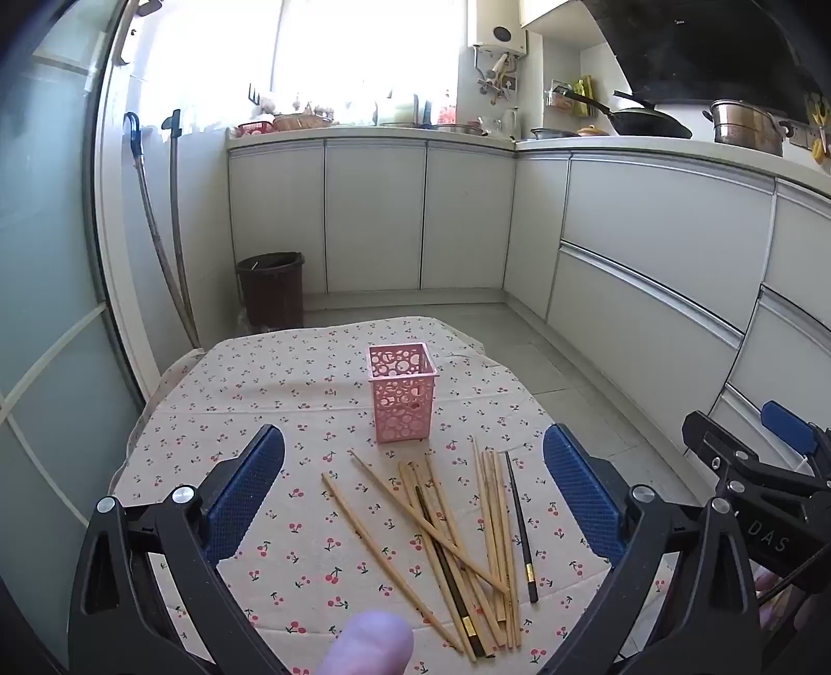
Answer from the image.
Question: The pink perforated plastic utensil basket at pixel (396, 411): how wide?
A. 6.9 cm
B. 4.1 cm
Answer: A.

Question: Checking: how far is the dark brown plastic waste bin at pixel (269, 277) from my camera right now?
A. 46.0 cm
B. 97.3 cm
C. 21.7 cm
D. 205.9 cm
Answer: B.

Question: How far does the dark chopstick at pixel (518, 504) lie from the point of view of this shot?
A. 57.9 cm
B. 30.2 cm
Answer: B.

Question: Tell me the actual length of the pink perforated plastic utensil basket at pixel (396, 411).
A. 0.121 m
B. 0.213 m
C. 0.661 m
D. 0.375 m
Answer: A.

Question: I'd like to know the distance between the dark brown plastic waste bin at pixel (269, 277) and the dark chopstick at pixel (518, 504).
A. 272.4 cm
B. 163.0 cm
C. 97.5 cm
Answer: C.

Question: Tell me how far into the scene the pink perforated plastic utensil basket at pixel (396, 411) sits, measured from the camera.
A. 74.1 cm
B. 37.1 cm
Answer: B.

